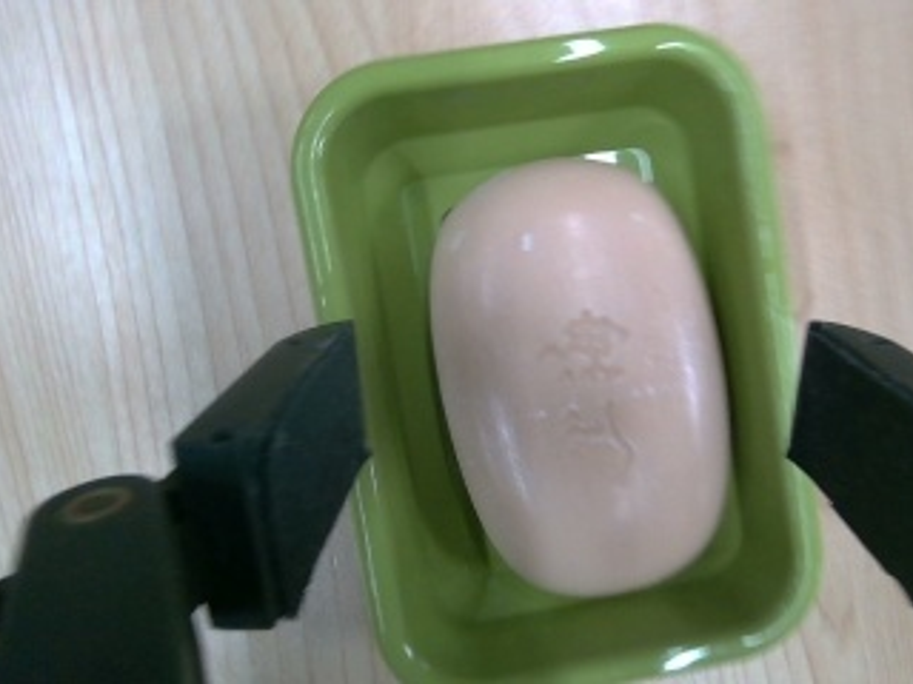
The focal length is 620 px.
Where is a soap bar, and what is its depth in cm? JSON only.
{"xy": [580, 374], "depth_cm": 11.6}
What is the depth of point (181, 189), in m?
0.146
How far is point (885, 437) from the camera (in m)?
0.079
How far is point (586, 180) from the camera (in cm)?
11.9
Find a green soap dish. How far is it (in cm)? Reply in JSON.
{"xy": [631, 98], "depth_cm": 12.9}
